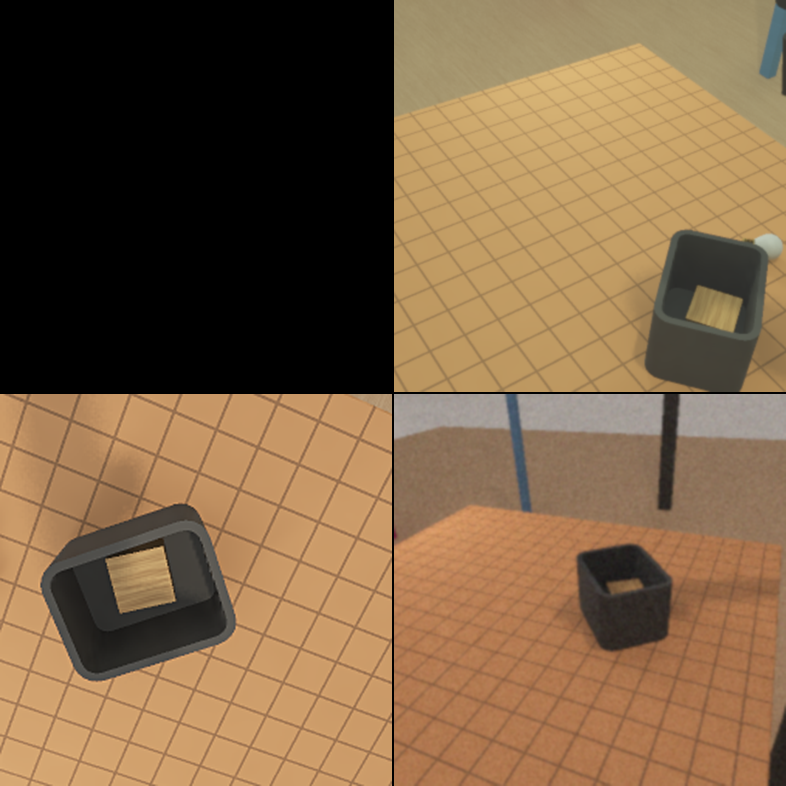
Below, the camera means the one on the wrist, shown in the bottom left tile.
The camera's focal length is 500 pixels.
In terms of distance to the camera, which is greater: point [10, 771] or point [221, 432]? Tell me briefly.
=> Of point [10, 771] and point [221, 432], the more remote from the camera is point [10, 771].
In terms of distance to the camera, which is greater: the block at [141, 575] or point [129, 721]? Tell me briefly.
=> Of the block at [141, 575] and point [129, 721], the more remote from the camera is point [129, 721].
In terms of distance to the camera, which is greater: point [256, 707] or the bin at [146, 630]? Tell me briefly.
=> Of point [256, 707] and the bin at [146, 630], the more remote from the camera is point [256, 707].
